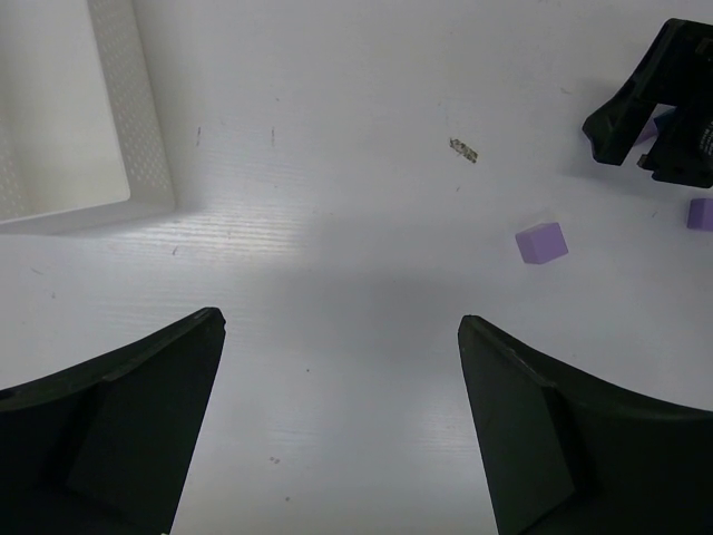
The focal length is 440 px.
If I poke the light purple cube near column 540, row 244 on its right side, will it slide toward the centre of the photo? -> yes
Is it true that the light purple cube near column 540, row 244 is anywhere but the left half of the image? -> yes
If the goal is to get the translucent white perforated box near column 82, row 158 nearer the photo's vertical midline, should I tap its left or right side? -> left
If the translucent white perforated box near column 82, row 158 swapped spots with whatever lies at the centre of the frame, would the translucent white perforated box near column 82, row 158 head right or left? -> right
